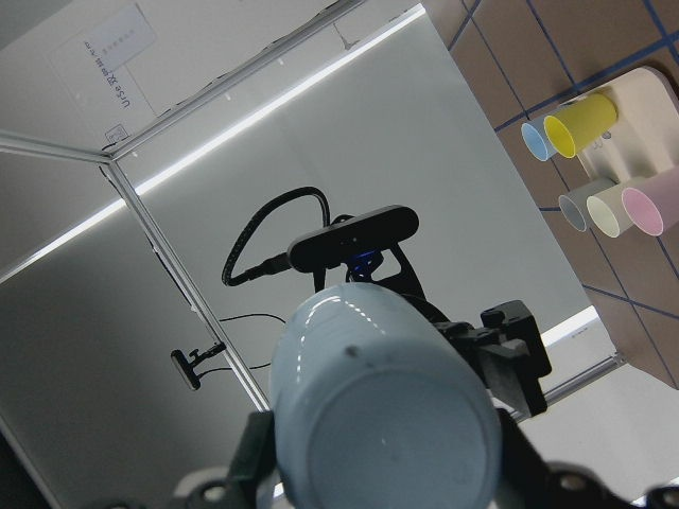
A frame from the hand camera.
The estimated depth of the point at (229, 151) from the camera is 233.2 centimeters.
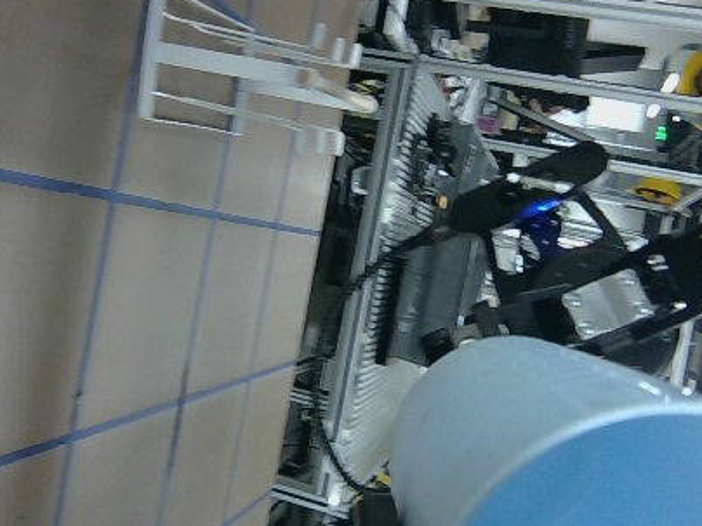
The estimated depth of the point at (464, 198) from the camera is 48.3 centimeters.
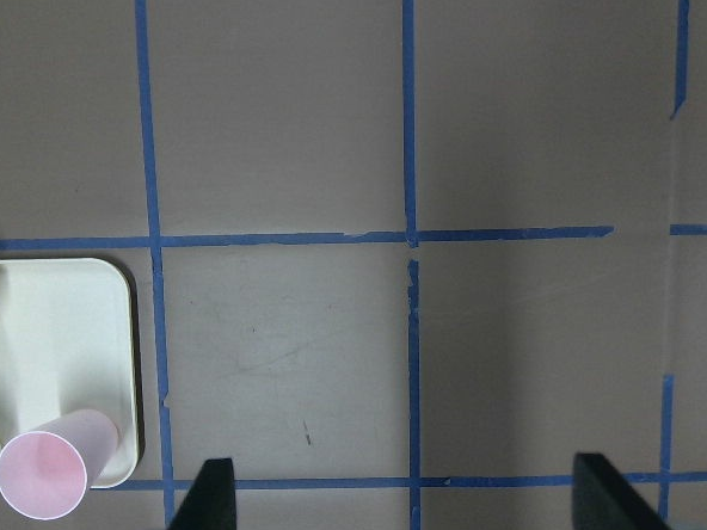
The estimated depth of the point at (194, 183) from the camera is 51.4 centimeters.
